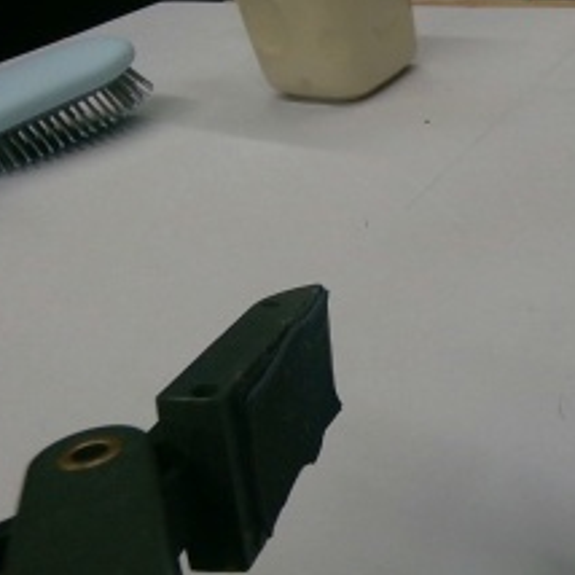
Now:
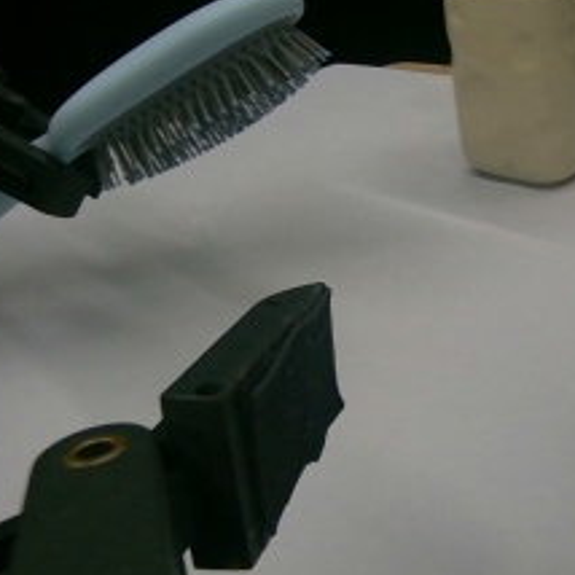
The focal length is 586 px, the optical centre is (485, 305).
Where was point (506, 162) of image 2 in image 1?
[304, 81]
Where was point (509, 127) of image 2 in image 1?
[297, 43]
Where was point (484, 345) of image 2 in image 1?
[257, 254]
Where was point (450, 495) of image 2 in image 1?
hidden
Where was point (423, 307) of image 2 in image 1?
[204, 228]
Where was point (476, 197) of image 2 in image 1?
[279, 120]
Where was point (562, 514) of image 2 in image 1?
hidden
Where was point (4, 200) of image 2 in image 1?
out of view
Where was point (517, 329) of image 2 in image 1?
[291, 235]
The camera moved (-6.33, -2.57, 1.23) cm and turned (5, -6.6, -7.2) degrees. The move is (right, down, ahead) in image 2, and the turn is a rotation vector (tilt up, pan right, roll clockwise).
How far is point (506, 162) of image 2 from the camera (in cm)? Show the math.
Match in image 1: (304, 81)
Lens distortion: small
Without the rotation = (304, 81) rotated by (-5, 6.6, 7.2) degrees = (404, 127)
Shift in x = 404 − 506 = -102 px
Pixels from centre = 404 − 485 = -81 px
Depth = (focal length × move right − pixels from centre × move ahead) ÷ shift = (586 × (-6.33) − (-81) × 1.23) ÷ (-102) = (-3709.38 − (-99.63)) ÷ (-102) = -3609.75 ÷ (-102) = 35.4 cm
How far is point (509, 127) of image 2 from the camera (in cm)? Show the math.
Match in image 1: (297, 43)
Lens distortion: small
Without the rotation = (297, 43) rotated by (-5, 6.6, 7.2) degrees = (403, 92)
Shift in x = 403 − 509 = -106 px
Pixels from centre = 403 − 485 = -82 px
Depth = (focal length × move right − pixels from centre × move ahead) ÷ shift = (586 × (-6.33) − (-82) × 1.23) ÷ (-106) = (-3709.38 − (-100.86)) ÷ (-106) = -3608.52 ÷ (-106) = 34.0 cm
